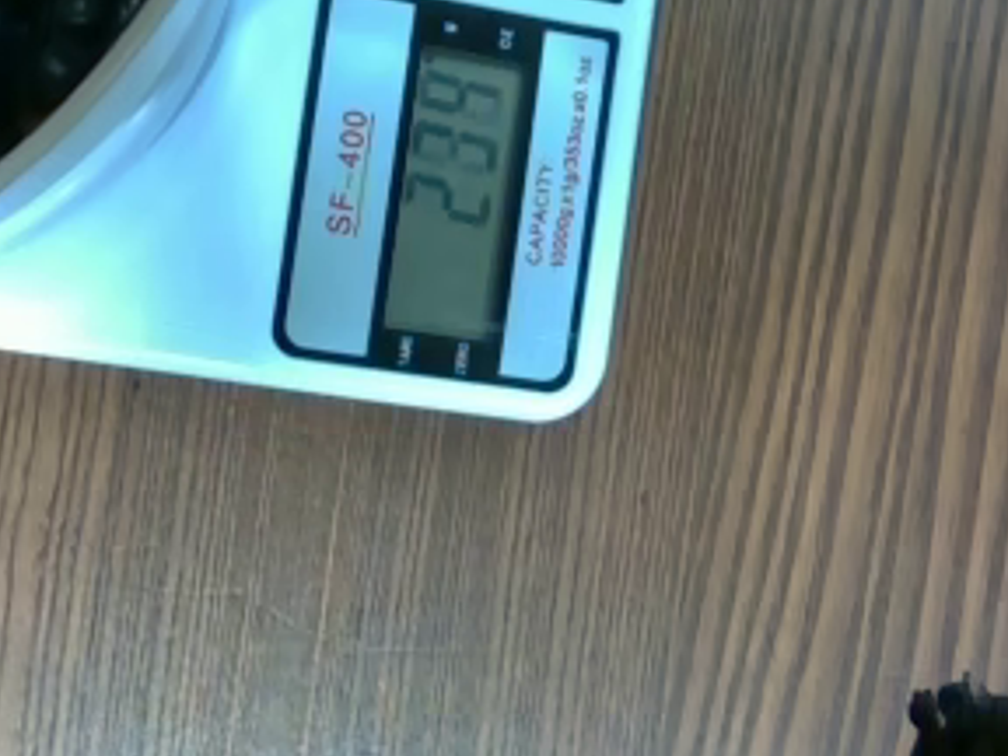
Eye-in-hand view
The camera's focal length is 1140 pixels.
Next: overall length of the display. 5.0 cm
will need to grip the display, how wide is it 1.8 cm
